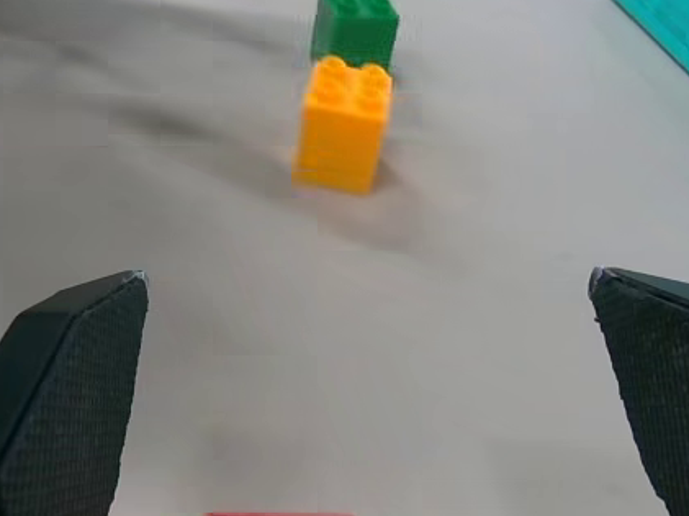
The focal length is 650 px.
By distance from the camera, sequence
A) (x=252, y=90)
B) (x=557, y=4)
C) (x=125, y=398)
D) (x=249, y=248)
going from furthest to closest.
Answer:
(x=557, y=4), (x=252, y=90), (x=249, y=248), (x=125, y=398)

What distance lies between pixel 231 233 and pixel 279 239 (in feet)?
0.055

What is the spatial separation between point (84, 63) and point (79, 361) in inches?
9.47

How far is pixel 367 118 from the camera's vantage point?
219 mm

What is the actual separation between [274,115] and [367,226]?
0.072 m

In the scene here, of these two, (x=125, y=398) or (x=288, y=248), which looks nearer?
(x=125, y=398)

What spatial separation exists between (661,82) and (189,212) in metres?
0.273

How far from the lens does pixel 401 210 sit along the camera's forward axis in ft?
0.823

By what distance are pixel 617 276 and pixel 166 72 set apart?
0.773ft

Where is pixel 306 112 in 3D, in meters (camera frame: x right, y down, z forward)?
(-0.013, -0.050, 0.220)

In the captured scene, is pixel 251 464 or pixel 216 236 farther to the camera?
pixel 216 236

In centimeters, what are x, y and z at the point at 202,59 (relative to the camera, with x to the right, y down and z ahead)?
(-6.6, -9.2, 29.4)

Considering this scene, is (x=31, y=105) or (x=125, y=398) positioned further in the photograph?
(x=31, y=105)

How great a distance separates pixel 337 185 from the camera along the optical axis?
0.248 metres

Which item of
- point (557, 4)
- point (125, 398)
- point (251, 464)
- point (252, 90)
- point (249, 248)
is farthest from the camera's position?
point (557, 4)

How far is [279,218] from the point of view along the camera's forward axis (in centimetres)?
23.6

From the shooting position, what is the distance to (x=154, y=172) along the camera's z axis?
9.44 inches

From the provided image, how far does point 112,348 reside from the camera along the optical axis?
0.277ft

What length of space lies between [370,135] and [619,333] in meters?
0.141

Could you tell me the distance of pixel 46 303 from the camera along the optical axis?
8.0 cm

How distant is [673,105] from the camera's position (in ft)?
1.123

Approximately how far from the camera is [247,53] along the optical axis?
304 mm

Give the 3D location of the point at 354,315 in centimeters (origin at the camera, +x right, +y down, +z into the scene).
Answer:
(0.3, 1.8, 21.4)
